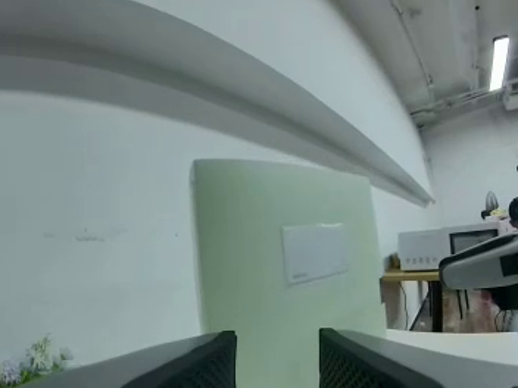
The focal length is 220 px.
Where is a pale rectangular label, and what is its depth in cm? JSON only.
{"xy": [315, 253], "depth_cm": 22.6}
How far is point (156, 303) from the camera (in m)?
0.407
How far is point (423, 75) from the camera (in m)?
2.557
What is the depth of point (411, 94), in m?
3.092
